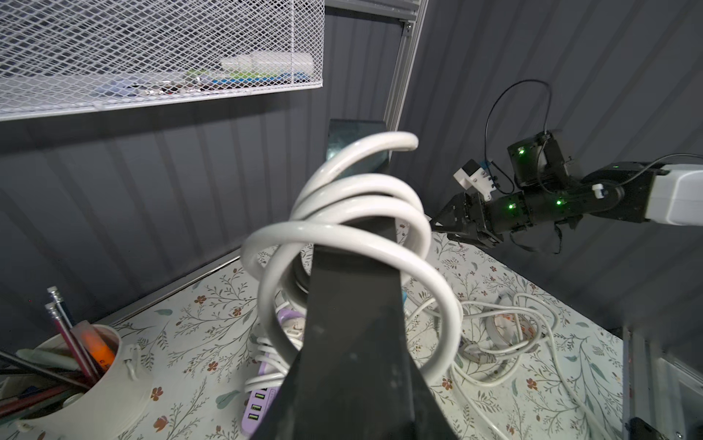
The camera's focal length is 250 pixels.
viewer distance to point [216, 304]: 0.464 metres
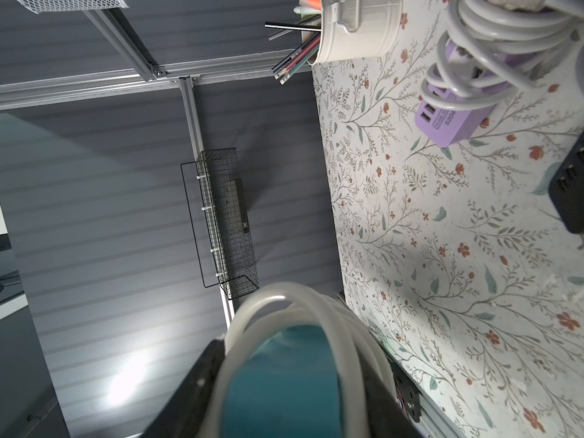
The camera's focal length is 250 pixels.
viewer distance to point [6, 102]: 0.620 metres
